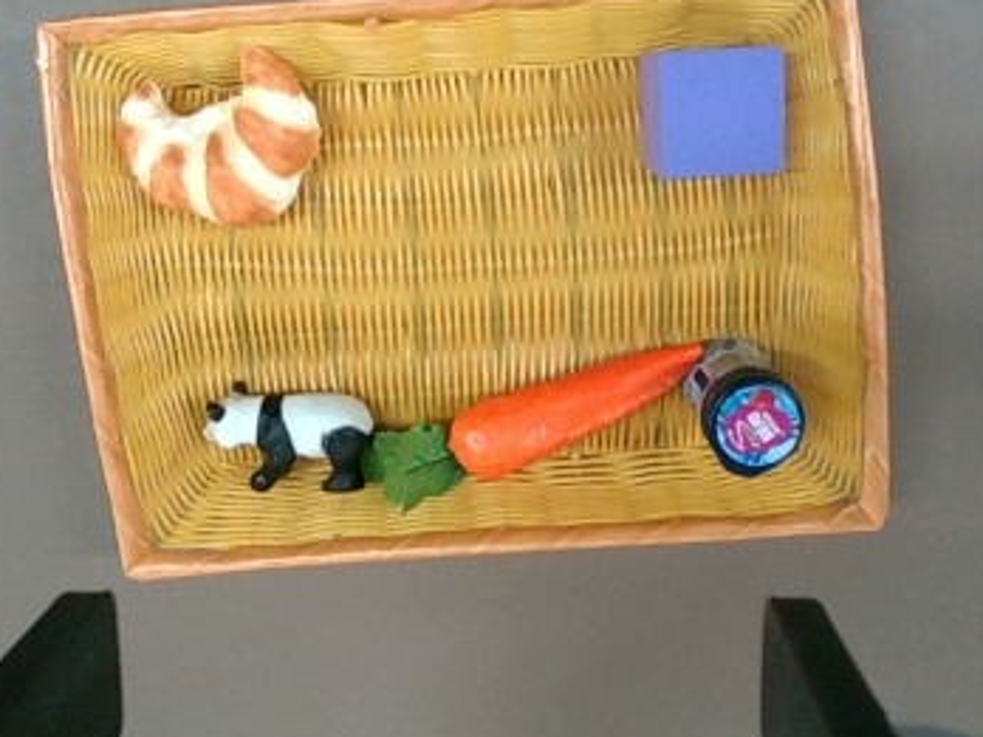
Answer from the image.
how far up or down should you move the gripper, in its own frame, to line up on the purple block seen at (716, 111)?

9.6cm up.

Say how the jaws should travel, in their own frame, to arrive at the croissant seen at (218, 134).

13.5cm to the left; 8.6cm up; 39.0cm forward.

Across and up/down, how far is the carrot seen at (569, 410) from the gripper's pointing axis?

4.1cm to the right; 6.0cm down.

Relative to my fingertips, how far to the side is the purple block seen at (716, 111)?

10.9cm to the right.

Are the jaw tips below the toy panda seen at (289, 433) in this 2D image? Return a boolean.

True.

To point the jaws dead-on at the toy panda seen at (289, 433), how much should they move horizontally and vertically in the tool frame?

10.7cm to the left; 7.2cm down.

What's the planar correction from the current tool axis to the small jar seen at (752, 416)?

12.6cm to the right; 4.9cm down.

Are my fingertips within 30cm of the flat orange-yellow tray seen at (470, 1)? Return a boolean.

False

